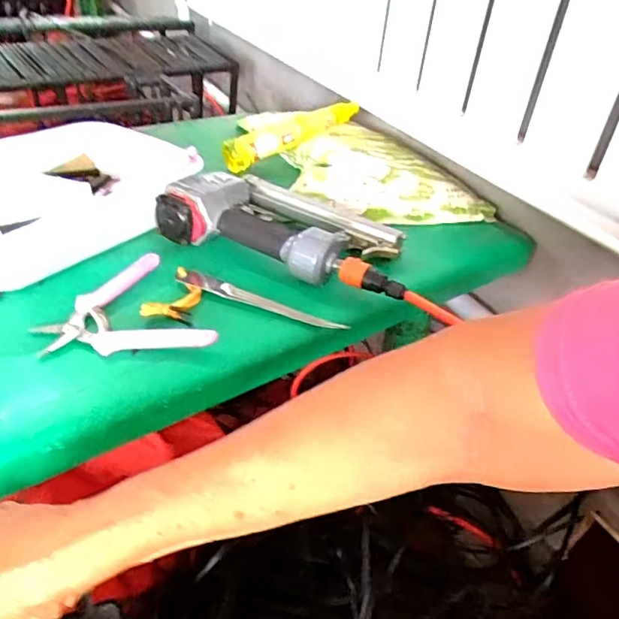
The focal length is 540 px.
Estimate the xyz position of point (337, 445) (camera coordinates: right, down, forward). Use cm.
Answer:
(1.4, 6.9, 27.5)

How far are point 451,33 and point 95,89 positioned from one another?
71.6 cm

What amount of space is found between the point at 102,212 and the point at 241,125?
370 millimetres

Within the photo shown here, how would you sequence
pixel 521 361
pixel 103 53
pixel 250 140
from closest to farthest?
1. pixel 521 361
2. pixel 250 140
3. pixel 103 53

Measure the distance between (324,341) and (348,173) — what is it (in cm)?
27.4

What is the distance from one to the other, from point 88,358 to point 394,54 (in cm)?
64.8

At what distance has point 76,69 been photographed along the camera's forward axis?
3.432 feet

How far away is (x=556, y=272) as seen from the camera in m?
0.658

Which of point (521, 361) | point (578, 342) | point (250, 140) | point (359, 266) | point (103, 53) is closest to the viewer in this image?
point (578, 342)

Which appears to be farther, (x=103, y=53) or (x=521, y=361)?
(x=103, y=53)

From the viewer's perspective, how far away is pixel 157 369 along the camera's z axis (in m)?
0.443

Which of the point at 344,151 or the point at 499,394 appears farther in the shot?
the point at 344,151

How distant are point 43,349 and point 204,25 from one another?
3.835 ft

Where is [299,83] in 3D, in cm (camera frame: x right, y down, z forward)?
(-1.9, -43.0, 103.5)

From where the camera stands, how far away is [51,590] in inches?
9.96

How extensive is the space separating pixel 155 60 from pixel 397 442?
3.667 ft

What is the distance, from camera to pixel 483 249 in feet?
2.141

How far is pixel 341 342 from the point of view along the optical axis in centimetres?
52.1

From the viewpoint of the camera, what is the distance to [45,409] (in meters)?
0.402

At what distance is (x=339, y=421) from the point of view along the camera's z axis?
0.280 m

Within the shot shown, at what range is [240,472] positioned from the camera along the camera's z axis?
10.63 inches

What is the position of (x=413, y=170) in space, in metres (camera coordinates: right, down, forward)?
(0.141, -0.188, 0.735)

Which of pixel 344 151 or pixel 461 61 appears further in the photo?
pixel 461 61
